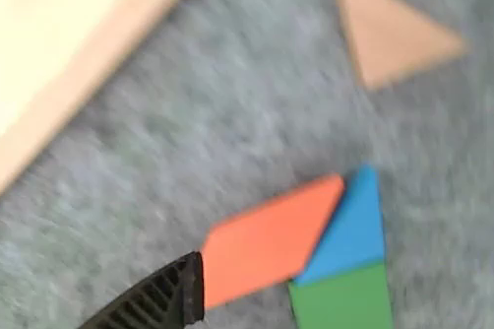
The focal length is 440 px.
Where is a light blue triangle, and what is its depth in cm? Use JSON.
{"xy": [353, 230], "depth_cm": 15.5}
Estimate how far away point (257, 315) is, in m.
0.18
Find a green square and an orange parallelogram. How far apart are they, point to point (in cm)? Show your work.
Green square: at (342, 308), depth ≈ 16.6 cm
Orange parallelogram: at (270, 240), depth ≈ 15.5 cm
Offset across the image ≈ 3.9 cm
Depth offset = 16.6 − 15.5 = 1.1 cm
Distance = √(offset across the image² + depth offset²) = √(3.9² + 1.1²) = 4.1 cm
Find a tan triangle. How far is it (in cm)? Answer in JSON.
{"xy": [388, 33], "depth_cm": 13.3}
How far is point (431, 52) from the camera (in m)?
0.14
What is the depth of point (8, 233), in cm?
15.5
